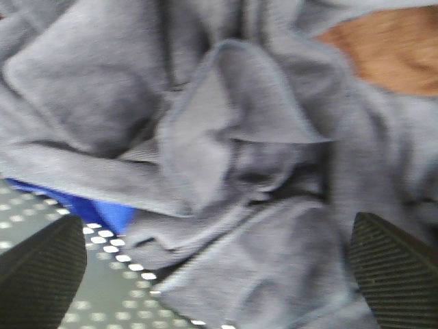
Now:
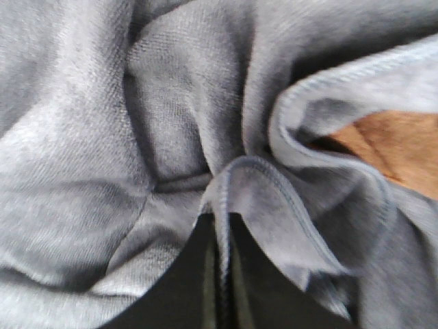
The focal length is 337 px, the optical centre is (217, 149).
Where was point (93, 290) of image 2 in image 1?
[121, 158]
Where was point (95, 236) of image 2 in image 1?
[123, 120]
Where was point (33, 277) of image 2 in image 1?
[73, 144]
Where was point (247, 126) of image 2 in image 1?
[251, 19]
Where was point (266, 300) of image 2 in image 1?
on the gripper
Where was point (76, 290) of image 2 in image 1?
[108, 157]
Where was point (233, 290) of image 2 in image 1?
on the gripper
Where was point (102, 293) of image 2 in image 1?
[128, 159]
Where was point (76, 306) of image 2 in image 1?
[108, 166]
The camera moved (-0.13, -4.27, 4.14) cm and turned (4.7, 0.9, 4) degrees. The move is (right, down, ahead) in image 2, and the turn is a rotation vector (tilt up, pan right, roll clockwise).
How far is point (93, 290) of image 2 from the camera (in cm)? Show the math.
Same point in image 1: (121, 158)
Lens distortion: small
Without the rotation = (121, 158) rotated by (-4.7, -0.9, -4) degrees = (116, 193)
Parallax in y = 193 - 290 = -97 px
Pixels from centre = 193 - 149 = 44 px
Depth = (focal length * move down - pixels from centre * move ahead) / parallax = (337 * (-4.27) - 44 * 4.14) / (-97) = (-1438.99 - 182.16) / (-97) = -1621.15 / (-97) = 16.7 cm
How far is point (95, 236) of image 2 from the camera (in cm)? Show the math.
Same point in image 1: (123, 120)
Lens distortion: small
Without the rotation = (123, 120) rotated by (-4.7, -0.9, -4) degrees = (117, 154)
Parallax in y = 154 - 236 = -82 px
Pixels from centre = 154 - 149 = 5 px
Depth = (focal length * move down - pixels from centre * move ahead) / parallax = (337 * (-4.27) - 5 * 4.14) / (-82) = (-1438.99 - 20.7) / (-82) = -1459.69 / (-82) = 17.8 cm
